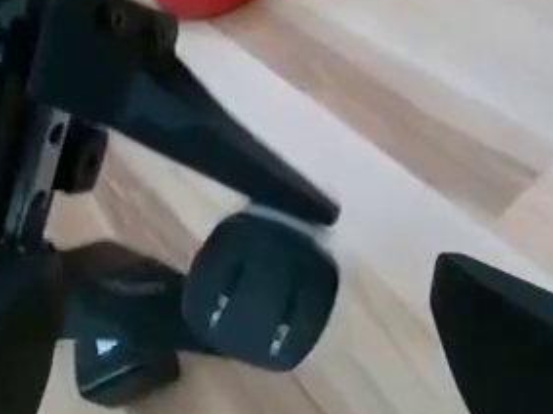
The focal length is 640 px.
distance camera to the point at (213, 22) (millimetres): 416
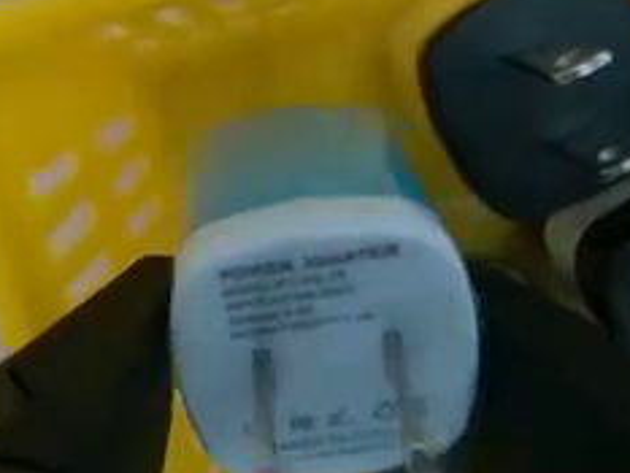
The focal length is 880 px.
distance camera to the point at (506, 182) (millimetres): 125
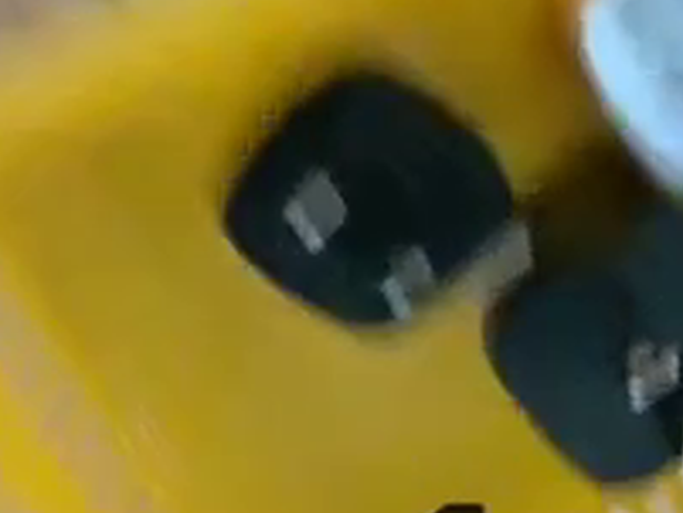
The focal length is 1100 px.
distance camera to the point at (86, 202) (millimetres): 167
